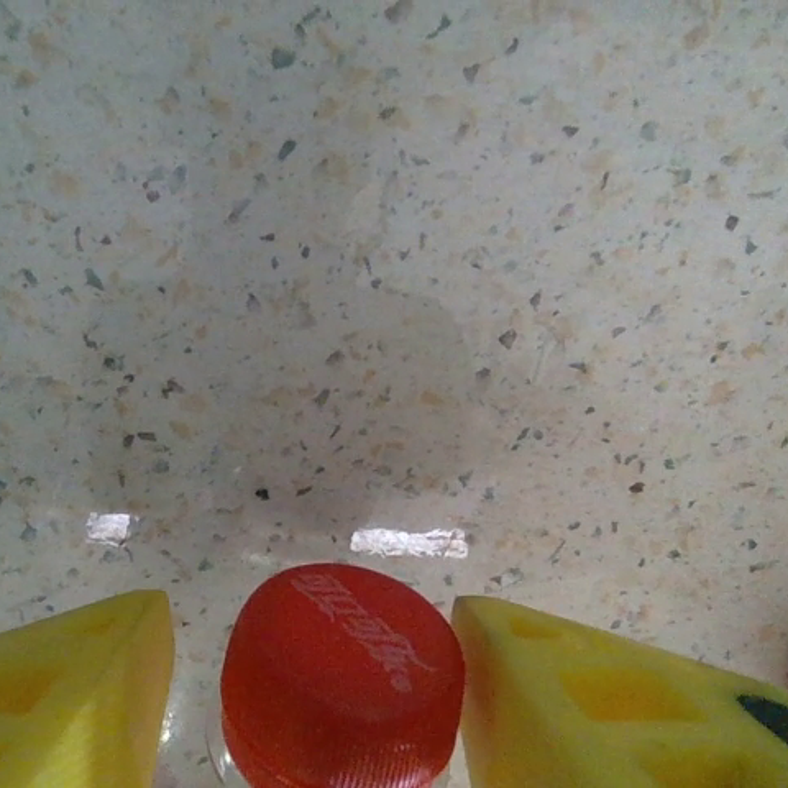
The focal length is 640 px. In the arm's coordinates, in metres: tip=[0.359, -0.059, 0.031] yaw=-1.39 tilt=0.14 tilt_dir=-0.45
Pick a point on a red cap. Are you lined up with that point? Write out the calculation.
Red cap: pixel (342, 680)
Spot straight below the gripper: (309, 627)
Offset right in the picture: about 0.003 m
Offset up in the picture: about 0.009 m, ignoring height (the point only appears below the landing spot because of the viewpoint)
Picture right, in the arm's axes = (cos(yaw), sin(yaw)) = (cos(-1.39), sin(-1.39)) = (0.180, -0.984)
Picture up, in the arm's axes = (-sin(yaw), cos(yaw)) = (0.984, 0.180)
Move = offset right * picture right + offset up * picture up = 0.003 * (0.180, -0.984) + 0.009 * (0.984, 0.180) = (0.009, -0.001) m
Goal = tip + move = (0.359, -0.059) + (0.009, -0.001) = (0.368, -0.060) m
Length of the move = sqrt(0.009^2 + (-0.001)^2) = 0.009 m
Lined up (within 0.02 m)? 0.009 < 0.02, so yes
